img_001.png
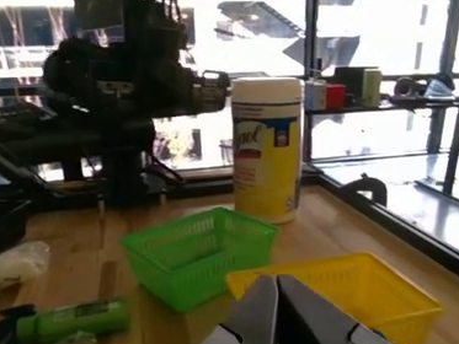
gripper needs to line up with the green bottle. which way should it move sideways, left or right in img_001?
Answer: left
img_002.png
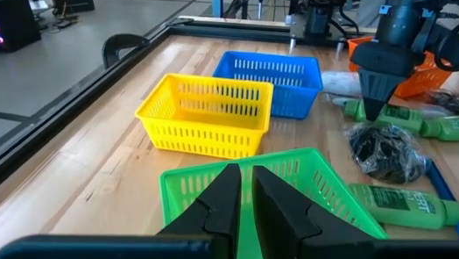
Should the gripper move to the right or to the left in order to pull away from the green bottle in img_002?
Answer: left
